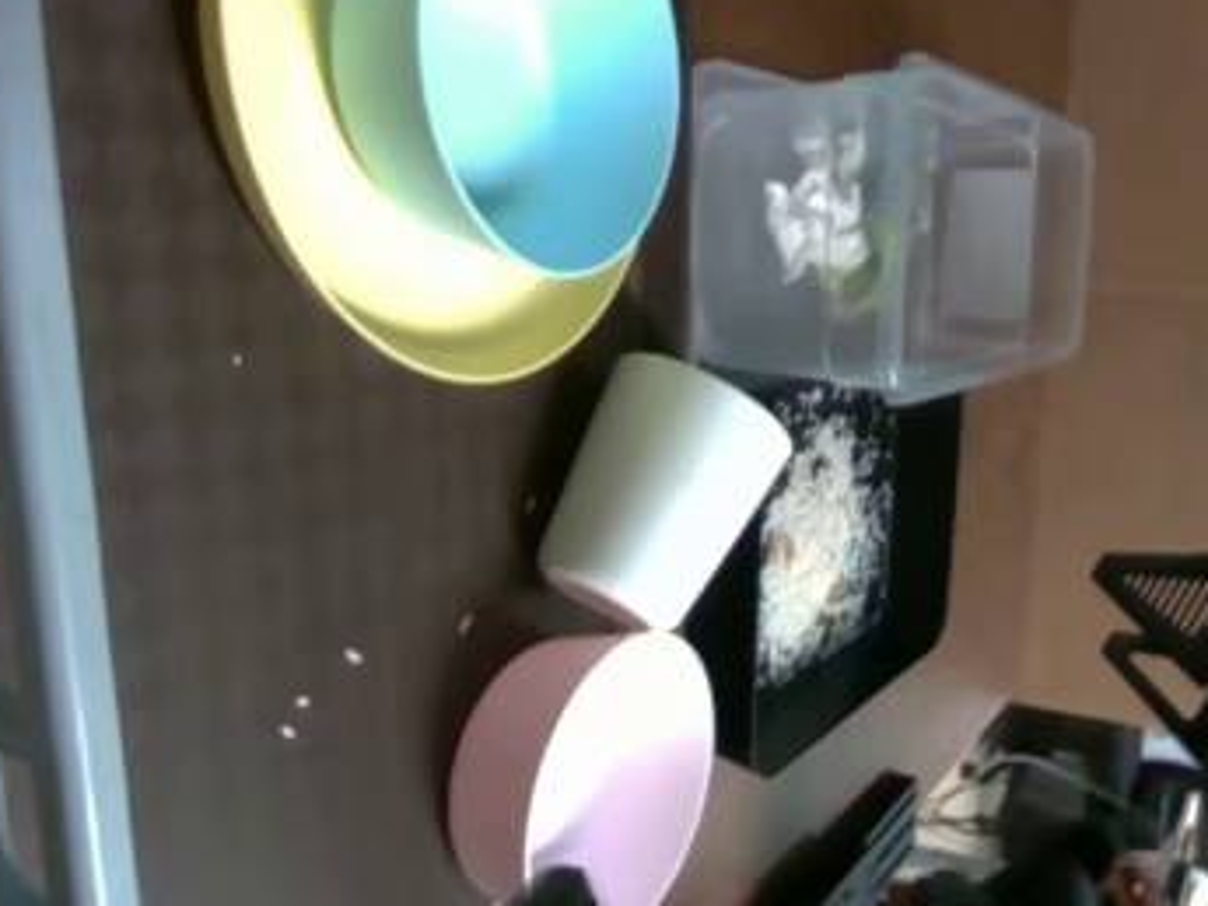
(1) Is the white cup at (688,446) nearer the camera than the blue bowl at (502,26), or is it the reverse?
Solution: The blue bowl.
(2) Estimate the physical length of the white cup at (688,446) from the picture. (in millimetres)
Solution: 93 mm.
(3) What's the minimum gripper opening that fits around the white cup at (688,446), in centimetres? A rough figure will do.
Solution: 6 cm.
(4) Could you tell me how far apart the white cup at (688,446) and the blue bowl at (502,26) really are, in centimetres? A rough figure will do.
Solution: 15 cm.
